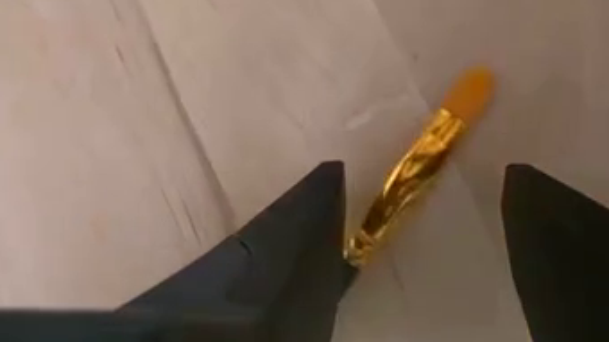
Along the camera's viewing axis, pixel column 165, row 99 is 13 centimeters out.
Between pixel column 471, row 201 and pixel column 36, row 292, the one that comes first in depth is pixel column 471, row 201.
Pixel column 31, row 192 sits 14 centimeters from the camera.
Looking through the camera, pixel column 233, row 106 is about 13 centimeters away.
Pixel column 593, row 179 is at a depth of 11 centimeters.
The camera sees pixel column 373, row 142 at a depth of 12 centimeters.
